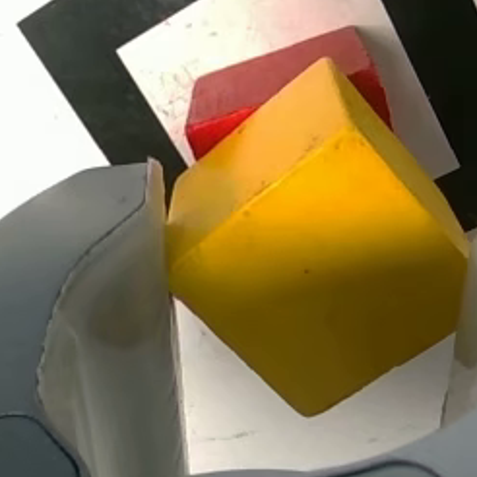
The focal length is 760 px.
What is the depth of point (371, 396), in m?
0.230
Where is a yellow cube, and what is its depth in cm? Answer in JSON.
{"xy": [332, 243], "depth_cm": 11.4}
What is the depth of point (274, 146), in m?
0.124
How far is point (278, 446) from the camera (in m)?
0.243
